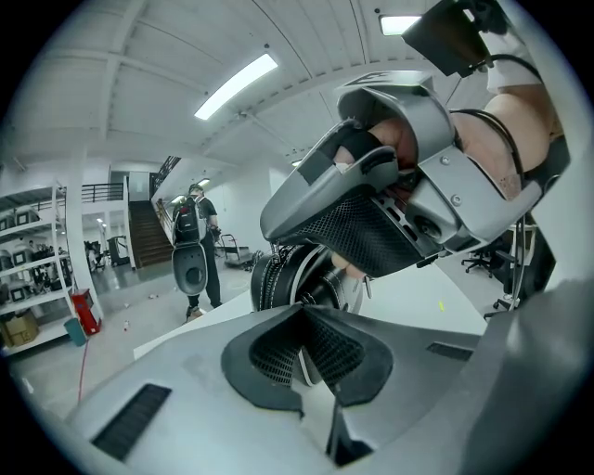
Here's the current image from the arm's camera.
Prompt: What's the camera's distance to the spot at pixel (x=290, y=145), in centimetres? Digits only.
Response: 293.0

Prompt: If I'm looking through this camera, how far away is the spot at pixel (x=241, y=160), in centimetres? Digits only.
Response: 326.2

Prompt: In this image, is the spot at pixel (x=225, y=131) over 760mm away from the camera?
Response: yes

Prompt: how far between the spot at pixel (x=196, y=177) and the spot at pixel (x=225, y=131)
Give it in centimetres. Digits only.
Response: 238.7

